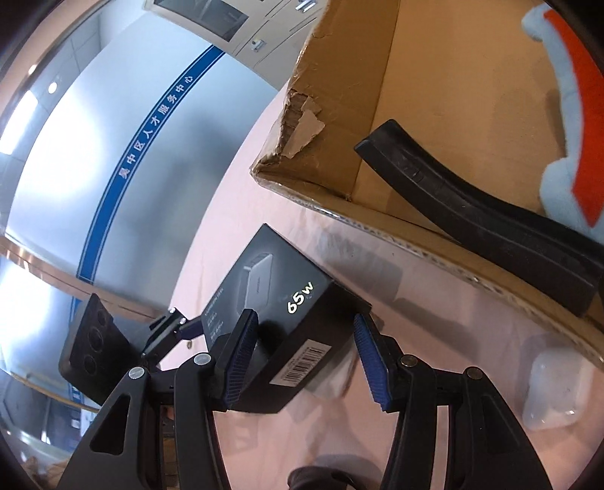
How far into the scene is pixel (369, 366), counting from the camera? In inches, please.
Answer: Estimated at 3.5 inches.
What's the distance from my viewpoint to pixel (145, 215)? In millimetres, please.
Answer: It's 978 millimetres away.
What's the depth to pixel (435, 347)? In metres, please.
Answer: 0.113 metres.
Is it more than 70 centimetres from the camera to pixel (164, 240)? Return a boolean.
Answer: True
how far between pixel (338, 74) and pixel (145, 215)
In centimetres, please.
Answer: Around 121.0 centimetres.
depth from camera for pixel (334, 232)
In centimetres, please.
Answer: I'd say 20.6 centimetres.
